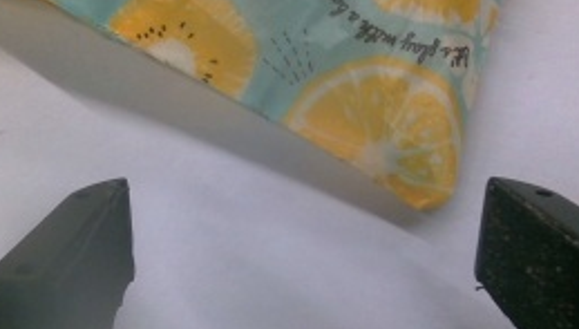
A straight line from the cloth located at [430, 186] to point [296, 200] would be 36 mm long.
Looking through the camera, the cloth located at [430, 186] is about 127 mm away.
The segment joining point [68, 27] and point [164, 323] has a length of 133 mm.
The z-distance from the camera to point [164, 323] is 120 mm.
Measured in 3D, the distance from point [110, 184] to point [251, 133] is 68 mm.
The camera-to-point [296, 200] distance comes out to 138 mm.
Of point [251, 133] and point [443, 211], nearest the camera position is point [443, 211].
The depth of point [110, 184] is 91 mm.
